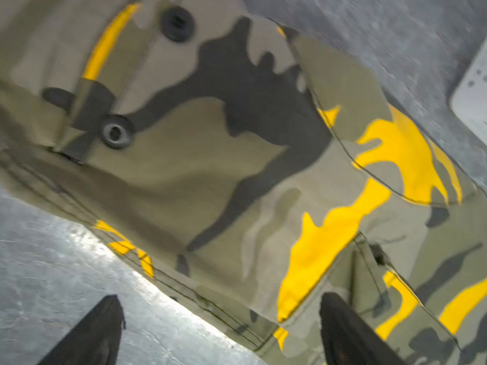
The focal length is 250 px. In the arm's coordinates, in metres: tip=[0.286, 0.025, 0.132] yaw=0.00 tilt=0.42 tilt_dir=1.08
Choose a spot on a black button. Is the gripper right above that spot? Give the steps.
Black button: at (177, 20)
Where the gripper would land: (187, 236)
Gap right in the picture: about -0.006 m
Gap up in the picture: about 0.128 m
Picture right, in the arm's axes = (cos(yaw), sin(yaw)) = (cos(0.00), sin(0.00)) = (1.000, 0.000)
Picture up, in the arm's axes = (-sin(yaw), cos(yaw)) = (0.000, 1.000)
Move = gap right * picture right + gap up * picture up = -0.006 * (1.000, 0.000) + 0.128 * (0.000, 1.000) = (-0.006, 0.128) m
Target = tip + move = (0.286, 0.025) + (-0.006, 0.128) = (0.280, 0.153) m
Length of the move = sqrt((-0.006)^2 + 0.128^2) = 0.128 m
Lined up (within 0.02 m)? 0.128 >= 0.02, so no
